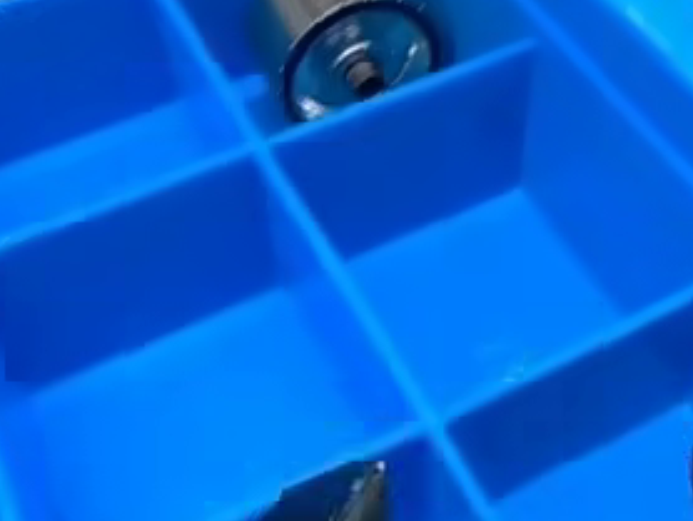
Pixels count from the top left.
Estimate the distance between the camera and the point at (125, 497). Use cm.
16.1 cm
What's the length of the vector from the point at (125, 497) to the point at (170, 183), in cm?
5.2 cm
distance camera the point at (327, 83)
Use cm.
19.1 cm
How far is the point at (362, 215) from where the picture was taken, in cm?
18.1 cm
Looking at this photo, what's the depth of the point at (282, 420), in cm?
16.8 cm
